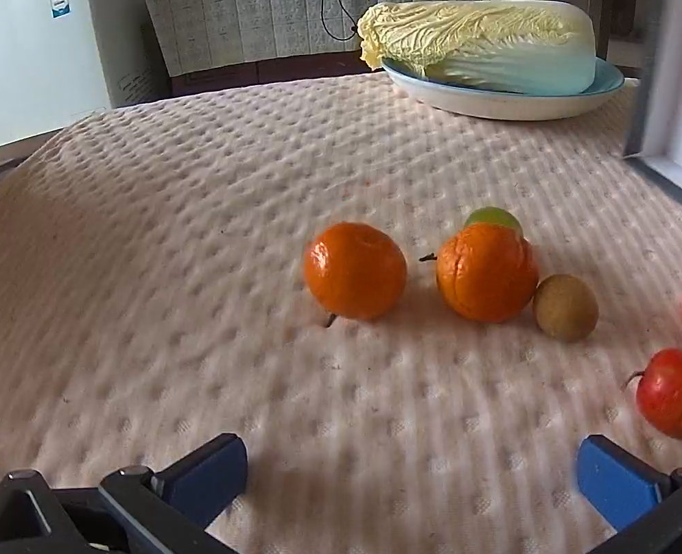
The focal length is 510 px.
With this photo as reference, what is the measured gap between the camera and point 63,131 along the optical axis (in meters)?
0.454

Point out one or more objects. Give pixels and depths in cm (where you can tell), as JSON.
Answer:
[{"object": "napa cabbage", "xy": [484, 45], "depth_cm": 35.7}, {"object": "pale blue dish", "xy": [504, 100], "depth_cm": 32.7}, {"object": "green fruit", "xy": [492, 218]}, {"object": "brown kiwi", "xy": [566, 307], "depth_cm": 17.5}]

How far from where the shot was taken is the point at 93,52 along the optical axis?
1396 mm

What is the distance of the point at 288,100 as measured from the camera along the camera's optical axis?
42.5 cm

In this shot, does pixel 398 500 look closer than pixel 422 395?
Yes

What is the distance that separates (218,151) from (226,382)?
0.217 metres

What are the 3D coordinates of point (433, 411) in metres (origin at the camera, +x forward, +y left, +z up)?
(0.166, -0.031, -0.045)

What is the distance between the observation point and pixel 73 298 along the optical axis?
0.238 metres

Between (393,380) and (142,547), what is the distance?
0.392ft

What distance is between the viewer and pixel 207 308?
0.221 metres

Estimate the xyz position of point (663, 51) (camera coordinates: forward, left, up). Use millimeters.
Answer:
(254, -196, 149)

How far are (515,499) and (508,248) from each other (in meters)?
0.089

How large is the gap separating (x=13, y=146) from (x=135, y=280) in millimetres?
399

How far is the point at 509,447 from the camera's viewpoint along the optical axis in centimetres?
15.0

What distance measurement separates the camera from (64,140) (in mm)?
440

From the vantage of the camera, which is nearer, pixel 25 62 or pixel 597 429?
pixel 597 429

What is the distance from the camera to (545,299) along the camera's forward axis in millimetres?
180

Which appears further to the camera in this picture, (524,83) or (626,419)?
(524,83)
